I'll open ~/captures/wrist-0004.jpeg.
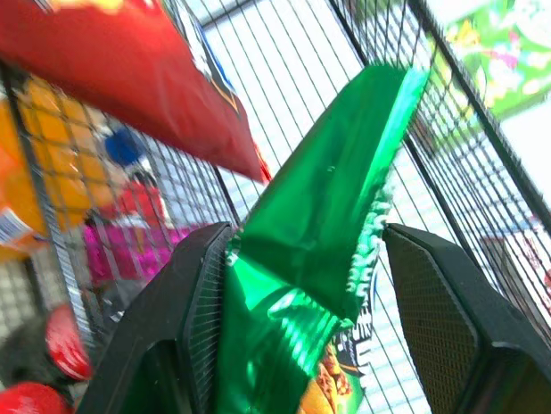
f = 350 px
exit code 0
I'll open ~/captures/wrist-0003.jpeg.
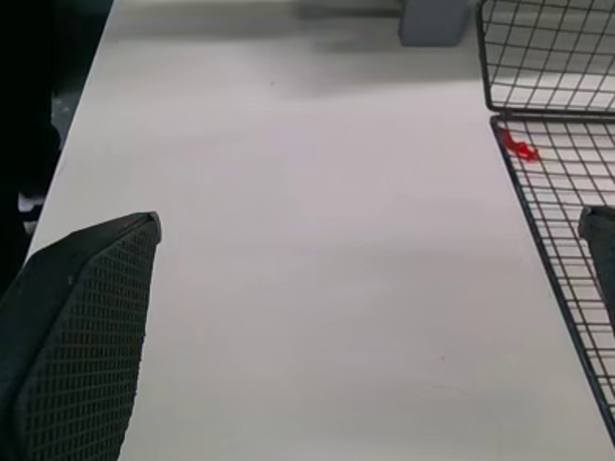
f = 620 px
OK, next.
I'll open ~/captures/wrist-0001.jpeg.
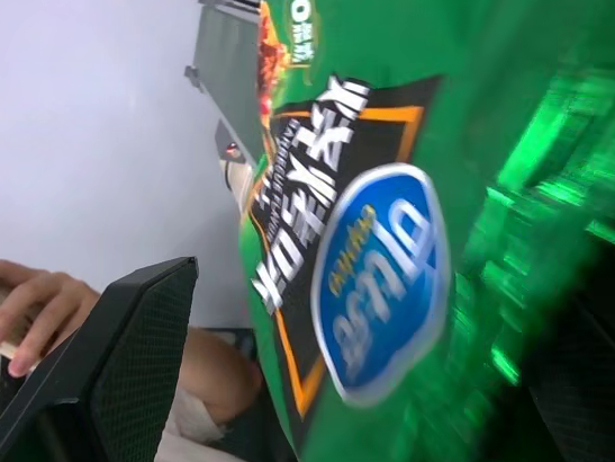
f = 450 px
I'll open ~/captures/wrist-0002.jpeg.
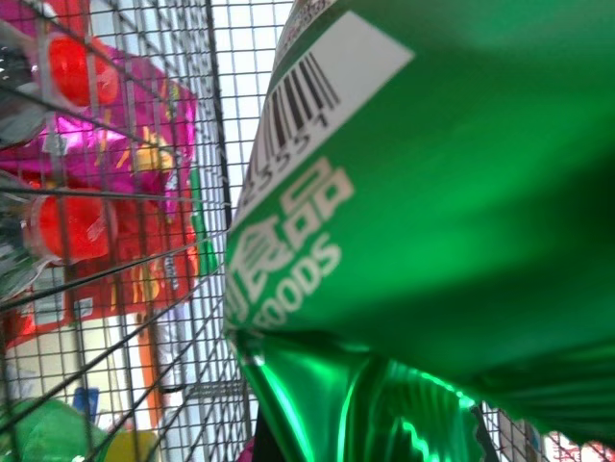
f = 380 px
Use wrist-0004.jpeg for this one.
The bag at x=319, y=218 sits 7.9 cm from the camera.
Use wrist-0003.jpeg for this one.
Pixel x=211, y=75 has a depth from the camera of 37.6 cm.
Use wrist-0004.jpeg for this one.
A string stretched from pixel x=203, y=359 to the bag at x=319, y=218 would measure 3.8 cm.
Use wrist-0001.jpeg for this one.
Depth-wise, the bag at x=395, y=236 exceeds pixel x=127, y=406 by 2.3 cm.
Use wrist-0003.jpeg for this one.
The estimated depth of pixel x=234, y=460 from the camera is 20.1 cm.
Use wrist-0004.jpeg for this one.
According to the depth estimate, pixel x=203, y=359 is 6.7 cm from the camera.
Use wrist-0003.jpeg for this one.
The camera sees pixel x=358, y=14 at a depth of 44.1 cm.
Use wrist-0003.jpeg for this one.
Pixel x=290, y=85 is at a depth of 37.0 cm.
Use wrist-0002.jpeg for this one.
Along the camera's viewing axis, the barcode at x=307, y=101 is 8.0 cm out.
